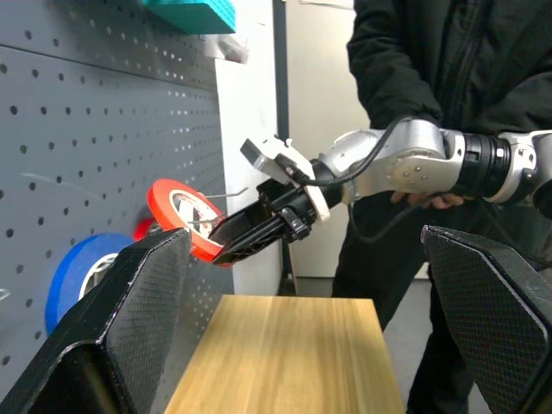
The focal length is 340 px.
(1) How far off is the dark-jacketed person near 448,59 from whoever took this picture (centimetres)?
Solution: 58.3 centimetres
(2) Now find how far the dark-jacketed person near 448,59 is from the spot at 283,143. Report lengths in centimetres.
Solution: 44.6 centimetres
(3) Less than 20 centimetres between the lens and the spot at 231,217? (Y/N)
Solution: N
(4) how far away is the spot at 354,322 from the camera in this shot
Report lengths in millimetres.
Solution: 561 millimetres
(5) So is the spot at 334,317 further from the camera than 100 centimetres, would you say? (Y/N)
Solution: N
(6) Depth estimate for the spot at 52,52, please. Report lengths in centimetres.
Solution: 23.9 centimetres
